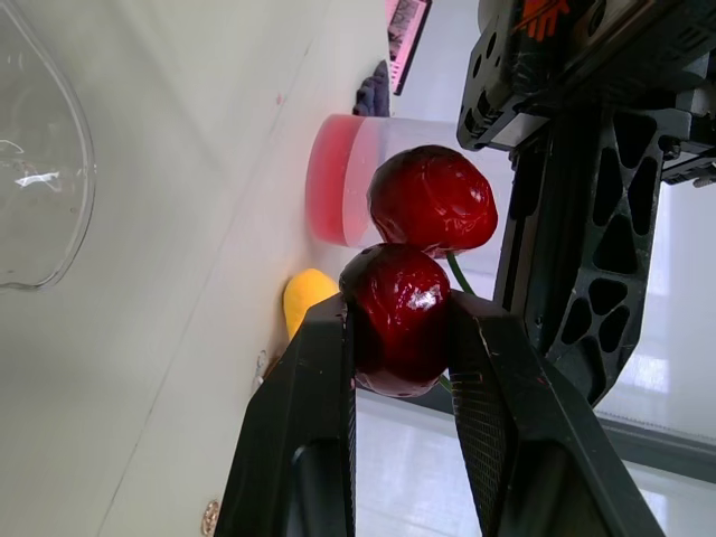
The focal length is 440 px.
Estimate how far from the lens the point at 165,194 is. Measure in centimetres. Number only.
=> 26.6
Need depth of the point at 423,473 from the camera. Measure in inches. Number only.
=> 28.5
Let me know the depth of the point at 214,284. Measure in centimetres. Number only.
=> 33.7
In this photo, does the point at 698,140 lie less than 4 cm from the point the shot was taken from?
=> No
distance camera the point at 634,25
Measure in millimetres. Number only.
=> 69
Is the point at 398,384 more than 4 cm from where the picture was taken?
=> Yes
